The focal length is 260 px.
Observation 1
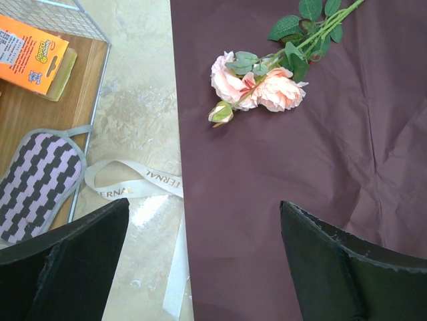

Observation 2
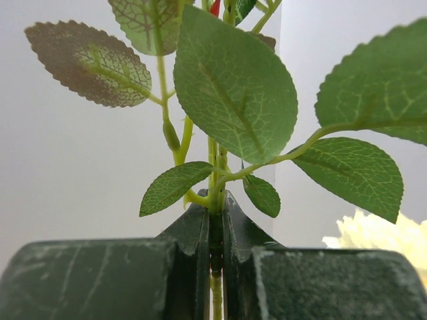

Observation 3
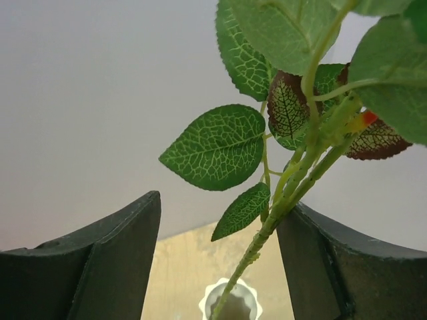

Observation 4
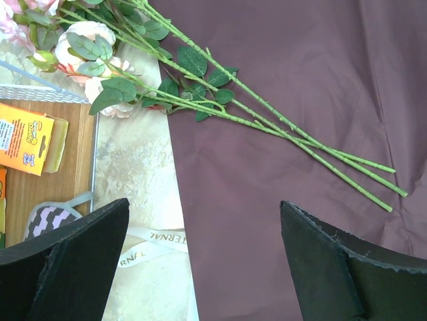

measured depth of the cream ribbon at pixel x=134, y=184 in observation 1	36 cm
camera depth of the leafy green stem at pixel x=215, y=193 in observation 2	11 cm
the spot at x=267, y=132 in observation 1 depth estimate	37 cm
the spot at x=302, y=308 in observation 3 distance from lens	10 cm
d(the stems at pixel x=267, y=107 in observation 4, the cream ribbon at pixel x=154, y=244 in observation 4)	23 cm
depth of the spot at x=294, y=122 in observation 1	37 cm
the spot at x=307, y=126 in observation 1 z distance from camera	37 cm
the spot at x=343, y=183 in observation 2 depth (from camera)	9 cm
